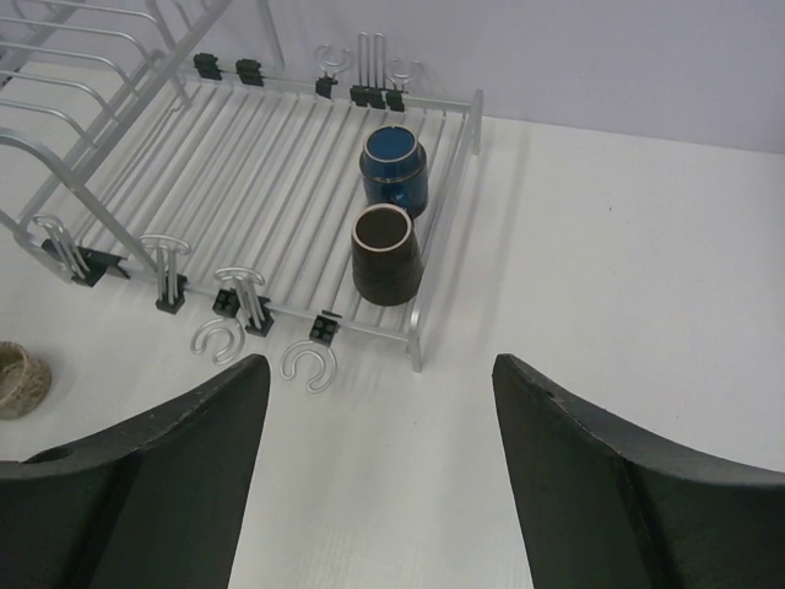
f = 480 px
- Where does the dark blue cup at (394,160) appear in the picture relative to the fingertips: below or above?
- In the picture, the dark blue cup at (394,160) is above the fingertips.
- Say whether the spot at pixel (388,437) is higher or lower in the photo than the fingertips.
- In the photo, the spot at pixel (388,437) appears lower than the fingertips.
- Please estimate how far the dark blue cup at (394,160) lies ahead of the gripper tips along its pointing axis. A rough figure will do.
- Projected onto the approach axis, the distance from the fingertips to the dark blue cup at (394,160) comes to 29 cm.
